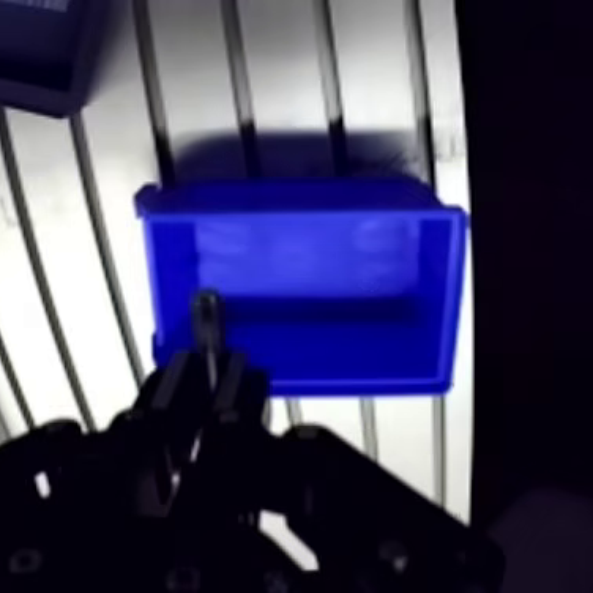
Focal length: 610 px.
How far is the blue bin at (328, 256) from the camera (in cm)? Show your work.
Actual size: about 16.9 cm
Edges: (153, 290), (461, 285)
Size in pixels = sqrt((461 - 153)^2 + (290 - 285)^2) = 308 px
Depth = focal length * actual size / size in pixels = 610 * 16.9 / 308 = 33.5 cm
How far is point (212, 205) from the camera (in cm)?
28.7
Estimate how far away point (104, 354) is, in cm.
38.7
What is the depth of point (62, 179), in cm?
33.6
